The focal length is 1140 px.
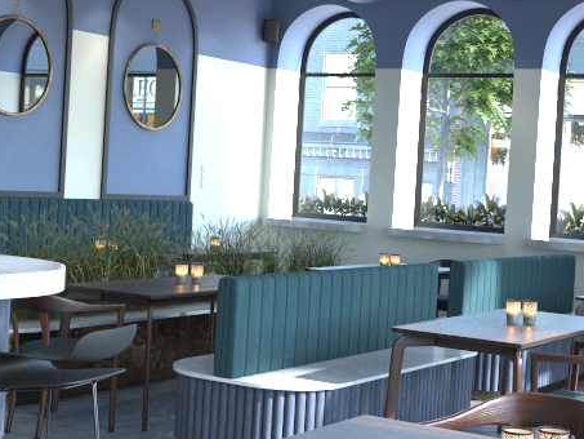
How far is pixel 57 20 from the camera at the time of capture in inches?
407

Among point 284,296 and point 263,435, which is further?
point 284,296

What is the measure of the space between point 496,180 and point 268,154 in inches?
105

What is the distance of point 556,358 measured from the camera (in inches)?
205

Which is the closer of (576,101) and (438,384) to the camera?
(438,384)

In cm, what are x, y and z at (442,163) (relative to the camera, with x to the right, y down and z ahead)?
(164, -61, 1235)

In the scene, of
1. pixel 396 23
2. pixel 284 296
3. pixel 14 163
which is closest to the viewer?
pixel 284 296

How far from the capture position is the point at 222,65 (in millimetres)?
12329

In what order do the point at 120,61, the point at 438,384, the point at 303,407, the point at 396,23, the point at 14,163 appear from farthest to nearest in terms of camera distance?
1. the point at 396,23
2. the point at 120,61
3. the point at 14,163
4. the point at 438,384
5. the point at 303,407

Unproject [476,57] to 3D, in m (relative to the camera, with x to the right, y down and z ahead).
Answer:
(1.98, -1.73, 12.12)

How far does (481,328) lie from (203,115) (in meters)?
6.86

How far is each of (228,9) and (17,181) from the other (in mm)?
3416

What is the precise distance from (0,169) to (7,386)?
6552mm

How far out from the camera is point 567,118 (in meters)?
11.5

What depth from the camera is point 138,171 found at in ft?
37.3

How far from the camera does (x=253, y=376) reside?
5803 millimetres

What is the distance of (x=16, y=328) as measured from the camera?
20.6 feet

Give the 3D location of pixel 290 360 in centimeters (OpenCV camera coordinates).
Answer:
(0, 75, 610)

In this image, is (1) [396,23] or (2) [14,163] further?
(1) [396,23]

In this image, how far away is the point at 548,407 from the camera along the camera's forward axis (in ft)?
12.3

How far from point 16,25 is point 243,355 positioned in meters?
5.25

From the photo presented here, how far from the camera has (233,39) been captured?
12466 millimetres

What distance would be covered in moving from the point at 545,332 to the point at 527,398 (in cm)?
199
